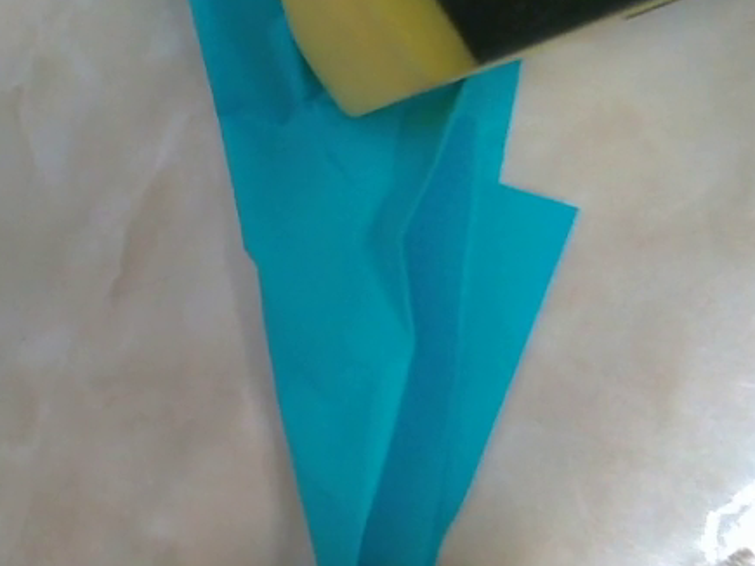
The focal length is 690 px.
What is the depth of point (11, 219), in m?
0.11
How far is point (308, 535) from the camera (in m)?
0.10
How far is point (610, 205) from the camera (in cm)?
9.5
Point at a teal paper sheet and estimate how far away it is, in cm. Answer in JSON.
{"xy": [407, 268], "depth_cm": 10.0}
